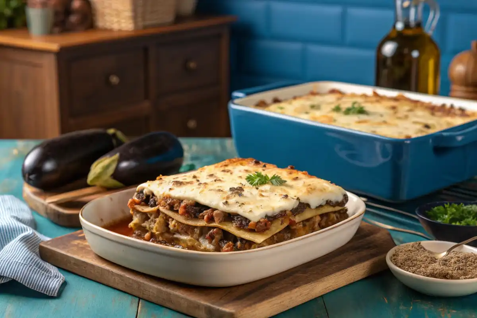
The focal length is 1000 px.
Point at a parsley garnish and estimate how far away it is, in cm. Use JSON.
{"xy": [264, 179], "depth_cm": 93.1}
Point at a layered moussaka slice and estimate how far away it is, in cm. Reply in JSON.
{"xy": [234, 206], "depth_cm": 87.2}
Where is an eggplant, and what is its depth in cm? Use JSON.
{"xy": [67, 157], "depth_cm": 114.9}
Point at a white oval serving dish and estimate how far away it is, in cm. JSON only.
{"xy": [207, 261], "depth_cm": 83.6}
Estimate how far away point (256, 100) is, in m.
1.297
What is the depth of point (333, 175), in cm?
112.0
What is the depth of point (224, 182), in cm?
93.5
